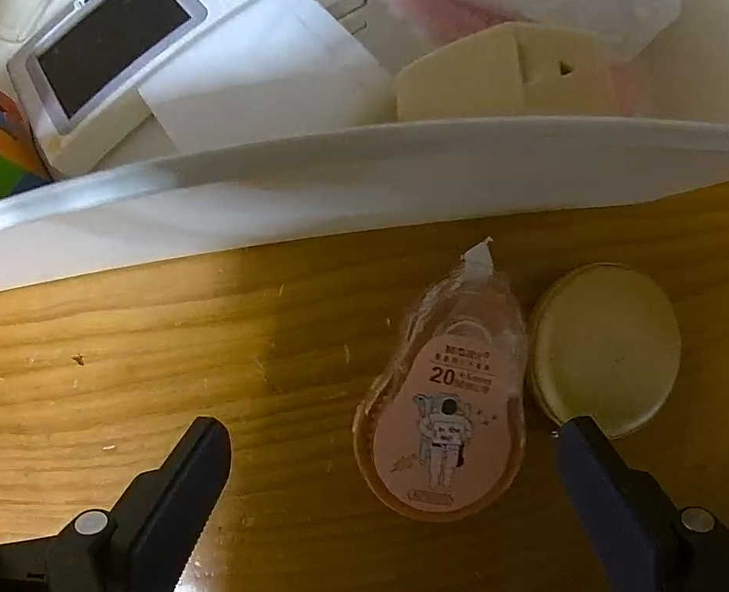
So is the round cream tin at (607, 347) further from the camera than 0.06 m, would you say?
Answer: Yes.
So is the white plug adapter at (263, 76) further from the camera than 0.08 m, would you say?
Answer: Yes.
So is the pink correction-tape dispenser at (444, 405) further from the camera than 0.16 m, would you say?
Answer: No.
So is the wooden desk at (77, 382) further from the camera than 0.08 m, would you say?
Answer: Yes.
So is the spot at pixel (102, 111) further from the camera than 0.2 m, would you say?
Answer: No.
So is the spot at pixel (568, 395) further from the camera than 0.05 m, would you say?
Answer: Yes.
